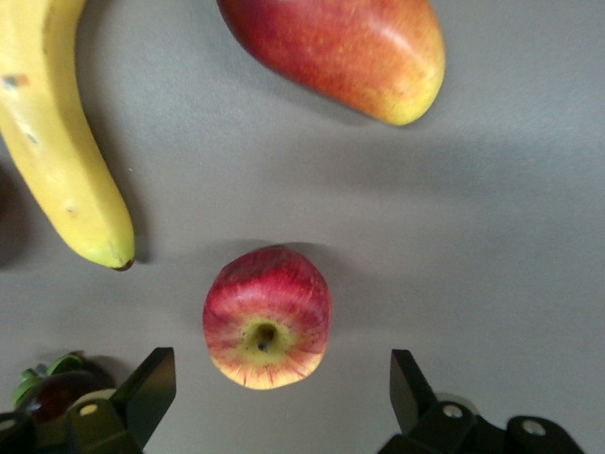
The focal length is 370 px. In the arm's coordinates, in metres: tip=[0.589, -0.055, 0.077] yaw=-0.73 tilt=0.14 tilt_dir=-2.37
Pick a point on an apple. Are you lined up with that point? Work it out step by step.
Apple: pixel (267, 307)
Spot straight below the gripper: (284, 349)
Offset right in the picture ≈ -0.008 m
Offset up in the picture ≈ 0.022 m
Picture right, in the arm's axes = (cos(yaw), sin(yaw)) = (cos(-0.73), sin(-0.73)) = (0.745, -0.667)
Picture up, in the arm's axes = (-sin(yaw), cos(yaw)) = (0.667, 0.745)
Move = offset right × picture right + offset up × picture up = -0.008 × (0.745, -0.667) + 0.022 × (0.667, 0.745) = (0.009, 0.022) m
Goal = tip + move = (0.589, -0.055) + (0.009, 0.022) = (0.598, -0.033) m
Distance to move = √(0.009² + 0.022²) = 0.024 m
Lined up (within 0.02 m)? 0.024 ≥ 0.02, so no
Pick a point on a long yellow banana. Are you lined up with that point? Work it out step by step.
Long yellow banana: pixel (44, 130)
Spot straight below the gripper: (284, 349)
Offset right in the picture ≈ -0.117 m
Offset up in the picture ≈ 0.107 m
Picture right, in the arm's axes = (cos(yaw), sin(yaw)) = (cos(-0.73), sin(-0.73)) = (0.745, -0.667)
Picture up, in the arm's axes = (-sin(yaw), cos(yaw)) = (0.667, 0.745)
Move = offset right × picture right + offset up × picture up = -0.117 × (0.745, -0.667) + 0.107 × (0.667, 0.745) = (-0.016, 0.158) m
Goal = tip + move = (0.589, -0.055) + (-0.016, 0.158) = (0.573, 0.103) m
Distance to move = √((-0.016)² + 0.158²) = 0.159 m
Lined up (within 0.02 m)? 0.159 ≥ 0.02, so no
